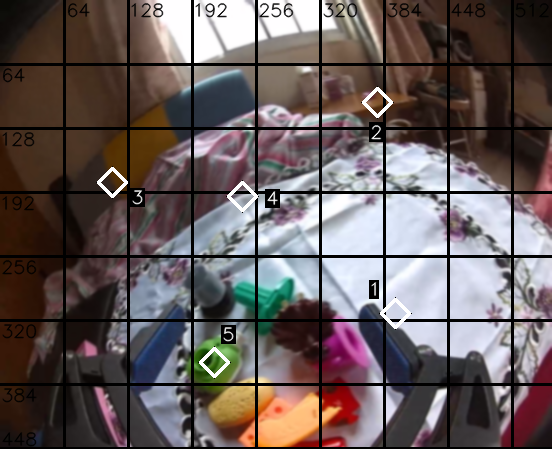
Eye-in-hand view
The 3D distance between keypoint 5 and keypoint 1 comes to 20 centimeters.
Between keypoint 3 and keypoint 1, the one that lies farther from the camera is keypoint 3.
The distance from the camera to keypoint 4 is 44 centimeters.
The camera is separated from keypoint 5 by 19 centimeters.
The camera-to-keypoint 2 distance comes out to 71 centimeters.
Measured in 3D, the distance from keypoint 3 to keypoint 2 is 127 centimeters.
